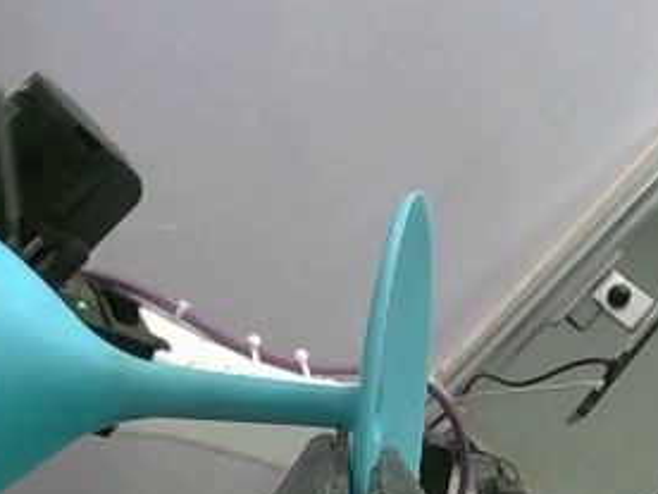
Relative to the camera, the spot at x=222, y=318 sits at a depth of 82.9 cm.
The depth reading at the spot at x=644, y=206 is 92.5 cm.
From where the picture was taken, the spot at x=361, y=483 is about 12.6 cm away.
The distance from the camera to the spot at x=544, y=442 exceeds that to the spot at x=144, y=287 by 258.0 cm.
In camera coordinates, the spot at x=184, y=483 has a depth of 88.3 cm.
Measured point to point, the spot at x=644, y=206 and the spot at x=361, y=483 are 86.0 cm apart.
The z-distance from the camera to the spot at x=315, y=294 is 85.4 cm.
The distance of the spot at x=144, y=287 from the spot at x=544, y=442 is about 283.3 cm.
